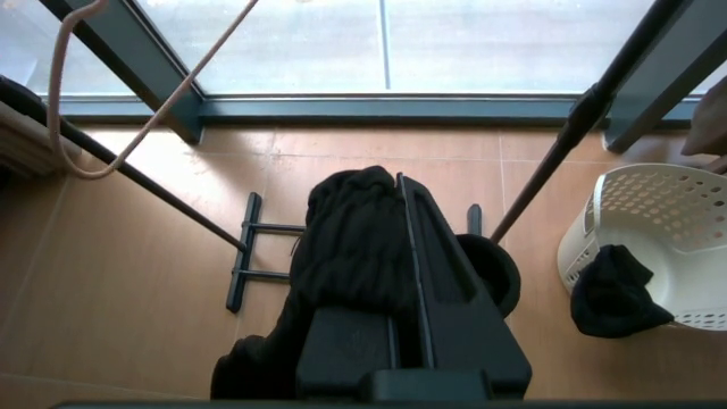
<question>i need the depth for point (75, 349)
(Unit: millimeters) Leave out the unit.</question>
<answer>1194</answer>
<question>Point (252, 94) and point (592, 42): which of them is farther from the lens?</question>
<answer>point (252, 94)</answer>
<question>camera to point (703, 247) distance pls
(Unit: millimeters) Leave out the unit.</question>
<answer>968</answer>
<question>how far away is point (399, 47) from the camera in this shot
(Unit: millimeters) Leave out the unit.</question>
<answer>1148</answer>
<question>Depth of point (372, 46) from the viewer? (Unit: millimeters) Leave out the unit.</question>
<answer>1154</answer>
<question>depth of point (40, 360)
(Unit: millimeters) Leave out the unit.</question>
<answer>1192</answer>
